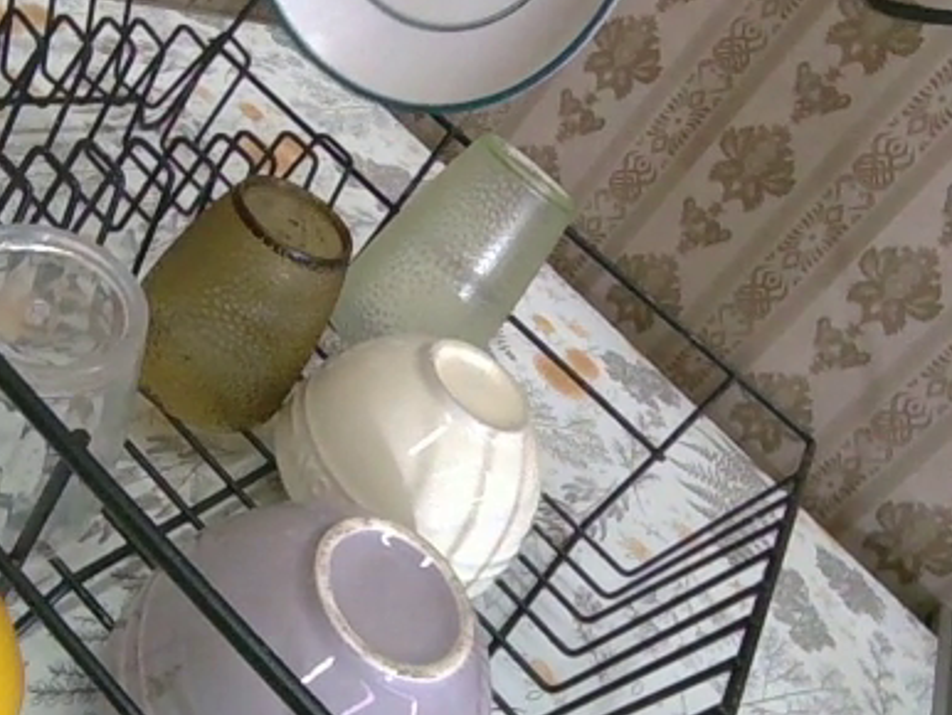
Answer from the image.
Question: Wiping the photo from its left edge toward its right edge, which gets reached sooner, the amber cup or the pale green tumbler?
Answer: The amber cup

Question: Would a person facing the camera see the amber cup to the right of the pale green tumbler?
Answer: Yes

